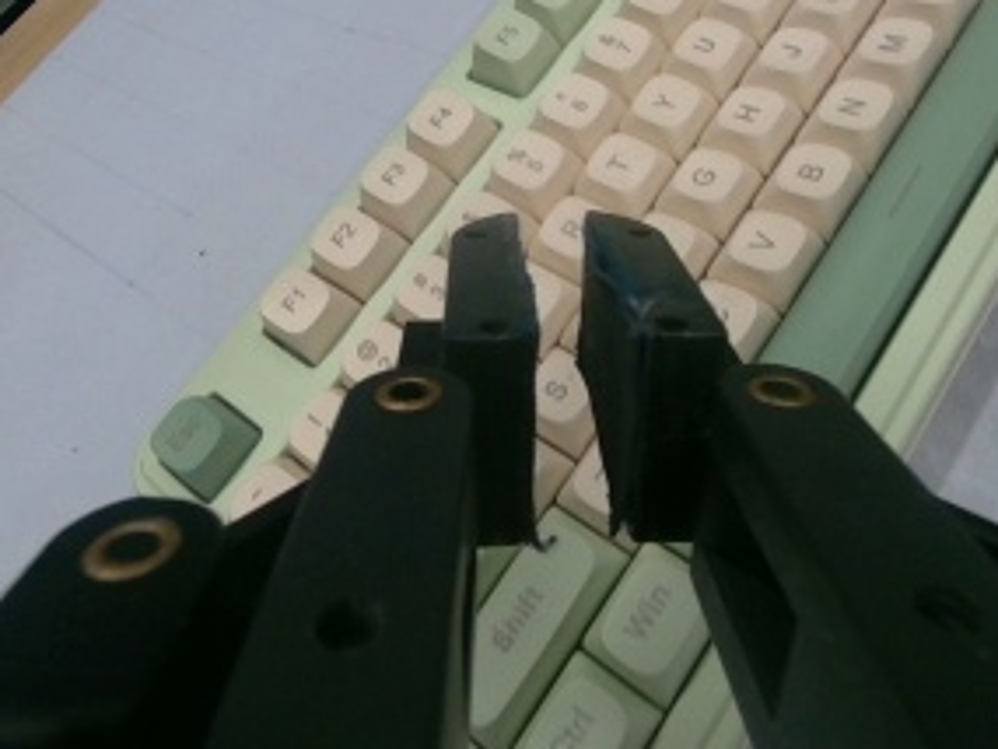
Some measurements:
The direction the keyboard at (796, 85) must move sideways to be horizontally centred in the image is left.
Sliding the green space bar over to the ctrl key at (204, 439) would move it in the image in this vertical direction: down.
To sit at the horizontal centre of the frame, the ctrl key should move right.
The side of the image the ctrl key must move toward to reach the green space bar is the right.
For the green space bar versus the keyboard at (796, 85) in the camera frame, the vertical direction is down.
